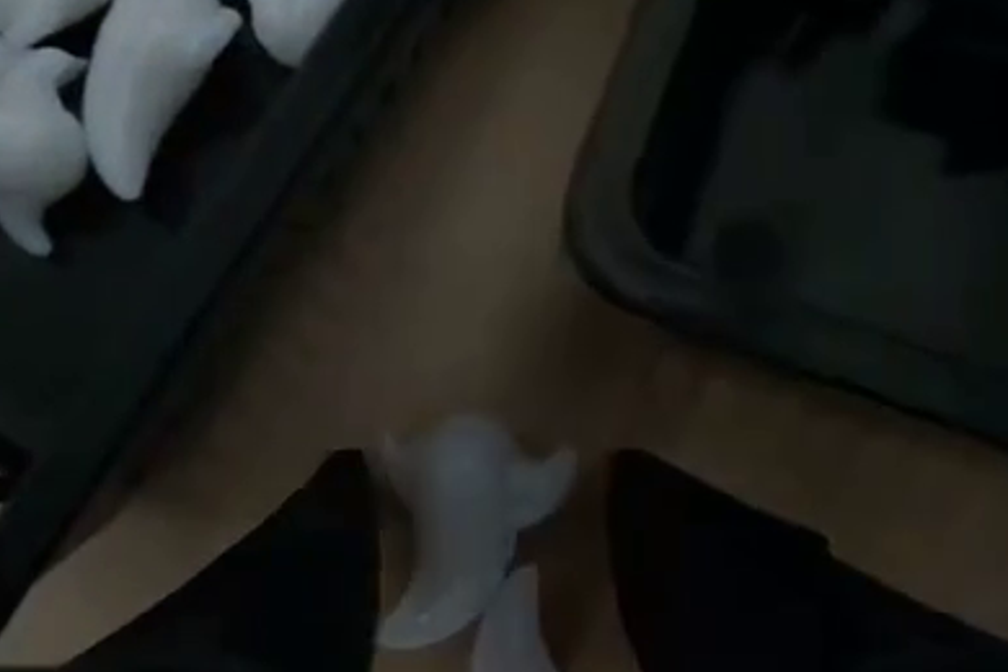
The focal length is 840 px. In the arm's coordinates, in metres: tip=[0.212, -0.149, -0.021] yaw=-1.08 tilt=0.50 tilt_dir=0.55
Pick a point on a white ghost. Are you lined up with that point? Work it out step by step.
White ghost: at (474, 489)
Spot straight below the gripper: (509, 487)
Offset right in the picture: about -0.004 m
Offset up in the picture: about 0.000 m
Picture right, in the arm's axes = (cos(yaw), sin(yaw)) = (cos(-1.08), sin(-1.08)) = (0.471, -0.882)
Picture up, in the arm's axes = (-sin(yaw), cos(yaw)) = (0.882, 0.471)
Move = offset right * picture right + offset up * picture up = -0.004 * (0.471, -0.882) + 0.000 * (0.882, 0.471) = (-0.002, 0.004) m
Goal = tip + move = (0.212, -0.149) + (-0.002, 0.004) = (0.210, -0.145) m
Length of the move = sqrt((-0.002)^2 + 0.004^2) = 0.004 m
Lined up (within 0.02 m)? 0.004 < 0.02, so yes
